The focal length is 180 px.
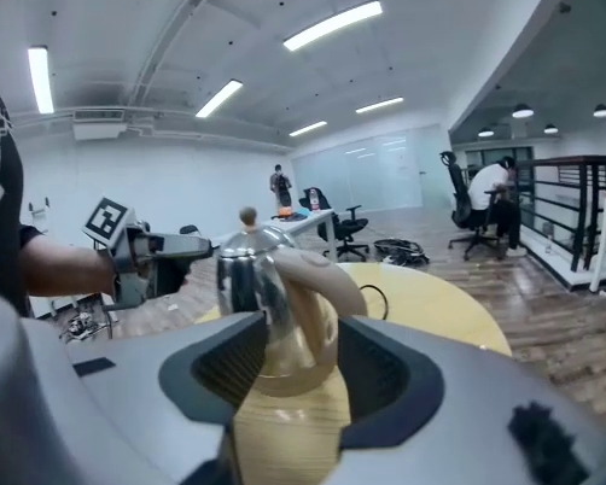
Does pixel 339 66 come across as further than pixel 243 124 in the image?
No

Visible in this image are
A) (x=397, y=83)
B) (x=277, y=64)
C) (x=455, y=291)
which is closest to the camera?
(x=455, y=291)

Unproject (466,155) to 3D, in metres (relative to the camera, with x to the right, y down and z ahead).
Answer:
(5.226, -2.634, 4.214)

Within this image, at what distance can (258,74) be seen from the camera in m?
2.898

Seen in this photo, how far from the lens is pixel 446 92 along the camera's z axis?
2974 millimetres

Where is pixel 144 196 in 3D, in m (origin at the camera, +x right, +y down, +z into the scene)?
(-3.352, -0.902, 3.026)

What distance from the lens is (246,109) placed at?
419.6cm

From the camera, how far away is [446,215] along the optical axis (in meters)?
3.488

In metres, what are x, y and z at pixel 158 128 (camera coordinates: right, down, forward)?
(-2.986, -2.270, 2.707)

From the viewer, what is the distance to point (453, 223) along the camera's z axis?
2.840 meters

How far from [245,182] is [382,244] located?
4.279m

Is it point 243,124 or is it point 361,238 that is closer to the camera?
point 361,238

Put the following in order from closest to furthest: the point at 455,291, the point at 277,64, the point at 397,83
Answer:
the point at 455,291, the point at 277,64, the point at 397,83

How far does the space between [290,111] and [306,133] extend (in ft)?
3.743

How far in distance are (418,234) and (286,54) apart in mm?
4227

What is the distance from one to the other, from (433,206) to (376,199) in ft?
5.990

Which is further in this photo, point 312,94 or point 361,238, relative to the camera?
point 312,94

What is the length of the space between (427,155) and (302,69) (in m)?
4.248

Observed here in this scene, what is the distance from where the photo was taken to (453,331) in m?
0.252

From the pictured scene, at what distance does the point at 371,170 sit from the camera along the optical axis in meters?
5.447

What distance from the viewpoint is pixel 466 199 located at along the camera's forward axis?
1.569 m

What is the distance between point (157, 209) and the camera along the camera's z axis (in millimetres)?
3285

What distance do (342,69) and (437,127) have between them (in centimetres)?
327.6
